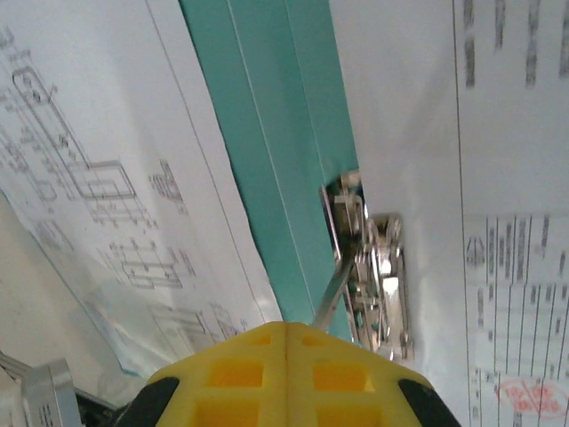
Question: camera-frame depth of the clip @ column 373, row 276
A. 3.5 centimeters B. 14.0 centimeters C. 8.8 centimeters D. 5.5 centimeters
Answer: B

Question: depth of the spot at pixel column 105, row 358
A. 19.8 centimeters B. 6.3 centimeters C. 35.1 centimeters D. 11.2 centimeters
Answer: C

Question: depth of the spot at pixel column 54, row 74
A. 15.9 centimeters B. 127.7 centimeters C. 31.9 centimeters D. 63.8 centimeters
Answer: A

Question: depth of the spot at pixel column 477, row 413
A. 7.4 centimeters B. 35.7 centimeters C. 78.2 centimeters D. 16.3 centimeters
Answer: D

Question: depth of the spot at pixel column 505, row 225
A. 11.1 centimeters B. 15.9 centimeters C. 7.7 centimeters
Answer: A

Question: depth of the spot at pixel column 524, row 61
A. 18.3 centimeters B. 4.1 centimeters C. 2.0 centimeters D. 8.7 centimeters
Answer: D

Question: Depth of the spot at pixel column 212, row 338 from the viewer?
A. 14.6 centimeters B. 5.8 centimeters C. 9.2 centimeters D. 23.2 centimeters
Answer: D

